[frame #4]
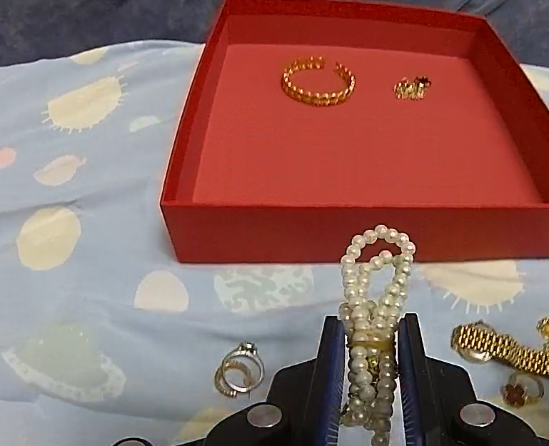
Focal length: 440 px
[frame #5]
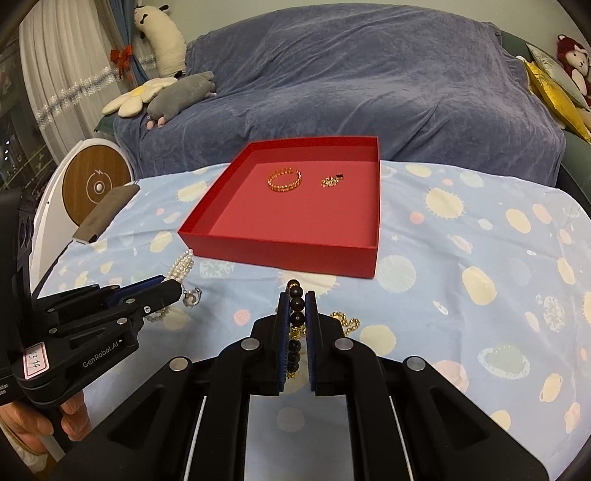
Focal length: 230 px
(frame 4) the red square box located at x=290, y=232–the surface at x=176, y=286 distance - 67 millimeters
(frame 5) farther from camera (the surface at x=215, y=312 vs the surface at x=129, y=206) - The surface at x=129, y=206
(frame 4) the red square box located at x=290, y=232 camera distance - 215 millimeters
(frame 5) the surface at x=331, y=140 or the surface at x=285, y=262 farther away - The surface at x=331, y=140
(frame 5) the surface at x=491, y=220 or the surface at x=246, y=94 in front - The surface at x=491, y=220
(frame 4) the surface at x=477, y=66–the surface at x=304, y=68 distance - 163 millimeters
